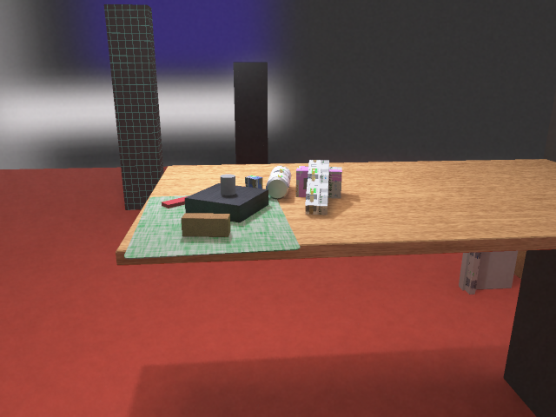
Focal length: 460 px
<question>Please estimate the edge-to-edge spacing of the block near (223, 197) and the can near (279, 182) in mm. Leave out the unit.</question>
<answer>35</answer>
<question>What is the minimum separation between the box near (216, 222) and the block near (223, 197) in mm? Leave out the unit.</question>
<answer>52</answer>
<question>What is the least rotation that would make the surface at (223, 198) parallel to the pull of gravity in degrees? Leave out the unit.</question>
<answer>87</answer>
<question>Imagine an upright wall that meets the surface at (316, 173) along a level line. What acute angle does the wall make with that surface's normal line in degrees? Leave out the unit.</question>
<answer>27</answer>
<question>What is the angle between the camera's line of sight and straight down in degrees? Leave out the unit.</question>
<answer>72</answer>
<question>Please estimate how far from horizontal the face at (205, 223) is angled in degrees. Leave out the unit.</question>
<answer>89</answer>
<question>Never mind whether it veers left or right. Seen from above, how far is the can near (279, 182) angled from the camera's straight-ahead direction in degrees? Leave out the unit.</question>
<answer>4</answer>
